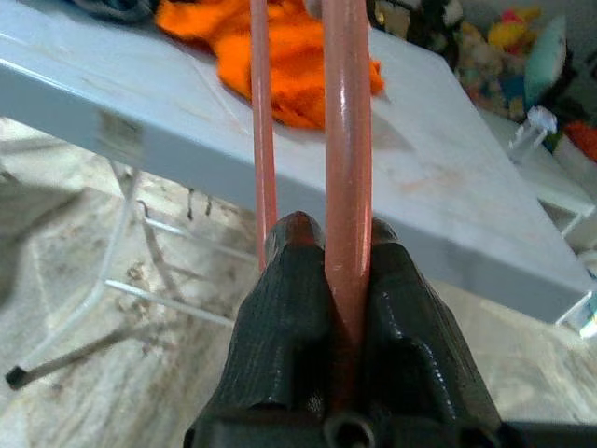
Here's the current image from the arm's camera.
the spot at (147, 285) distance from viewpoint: 0.993 m.
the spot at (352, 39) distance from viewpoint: 0.068 m.
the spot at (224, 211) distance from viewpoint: 1.283 m.
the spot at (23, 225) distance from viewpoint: 1.008 m.
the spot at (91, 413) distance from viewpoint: 0.757 m.
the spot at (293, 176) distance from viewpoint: 0.254 m.
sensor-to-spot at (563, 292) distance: 0.274 m.
